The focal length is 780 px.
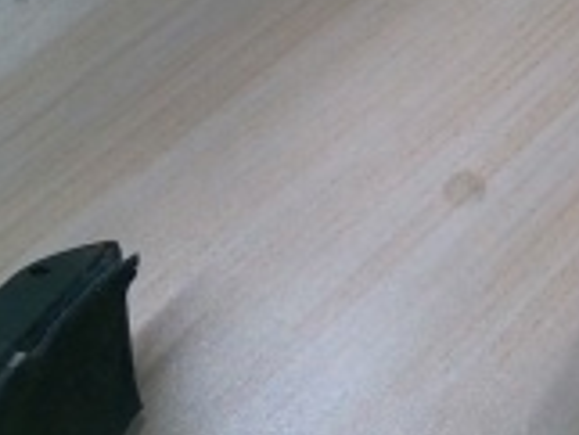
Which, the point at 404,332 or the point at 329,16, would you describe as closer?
the point at 404,332

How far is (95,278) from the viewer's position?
0.084 metres

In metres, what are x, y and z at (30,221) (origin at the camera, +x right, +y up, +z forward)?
(-0.038, -0.001, 0.120)

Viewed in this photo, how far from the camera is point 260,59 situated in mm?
133

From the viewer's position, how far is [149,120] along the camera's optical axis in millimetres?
128

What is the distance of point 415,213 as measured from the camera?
11.6cm

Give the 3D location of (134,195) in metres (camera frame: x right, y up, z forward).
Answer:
(-0.023, 0.003, 0.121)

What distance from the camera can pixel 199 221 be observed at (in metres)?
0.118

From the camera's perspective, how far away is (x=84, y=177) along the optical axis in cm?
12.3

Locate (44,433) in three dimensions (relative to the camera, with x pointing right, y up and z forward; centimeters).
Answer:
(-2.2, -1.9, 7.1)

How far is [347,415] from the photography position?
3.99 inches

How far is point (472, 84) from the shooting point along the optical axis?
0.417 feet

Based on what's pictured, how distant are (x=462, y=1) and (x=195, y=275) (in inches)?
2.67

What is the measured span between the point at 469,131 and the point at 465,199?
13 mm

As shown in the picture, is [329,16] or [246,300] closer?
[246,300]

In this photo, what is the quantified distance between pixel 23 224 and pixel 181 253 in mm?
24

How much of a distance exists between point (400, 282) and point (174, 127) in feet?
0.146

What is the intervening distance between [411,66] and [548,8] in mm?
28

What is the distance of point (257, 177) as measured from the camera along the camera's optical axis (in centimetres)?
12.1
